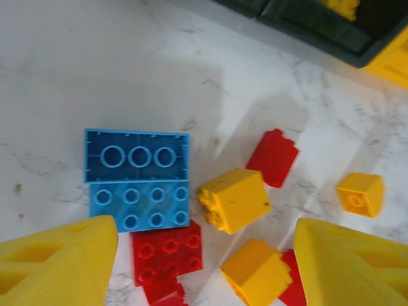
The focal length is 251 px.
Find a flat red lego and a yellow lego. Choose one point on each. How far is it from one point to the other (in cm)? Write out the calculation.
Flat red lego: pixel (166, 255), depth ≈ 16.4 cm
Yellow lego: pixel (258, 271), depth ≈ 18.1 cm
Gap in the image plane ≈ 6.7 cm
Depth gap = 18.1 - 16.4 = 1.7 cm
Straight-line distance = √(gap in the image plane² + depth gap²) = √(6.7² + 1.7²) = 6.9 cm
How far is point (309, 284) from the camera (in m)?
0.082
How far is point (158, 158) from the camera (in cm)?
16.2
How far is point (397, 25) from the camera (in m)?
0.196
